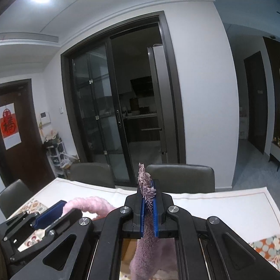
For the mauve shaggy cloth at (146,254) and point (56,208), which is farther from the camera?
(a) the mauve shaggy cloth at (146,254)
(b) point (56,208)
b
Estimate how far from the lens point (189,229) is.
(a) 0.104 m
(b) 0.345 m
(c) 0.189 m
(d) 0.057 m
d
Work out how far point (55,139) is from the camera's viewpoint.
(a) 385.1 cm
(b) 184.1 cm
b
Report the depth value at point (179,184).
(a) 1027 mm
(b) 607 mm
b
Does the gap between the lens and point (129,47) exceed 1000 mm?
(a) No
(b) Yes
b
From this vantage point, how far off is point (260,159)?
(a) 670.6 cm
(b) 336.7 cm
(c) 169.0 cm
c
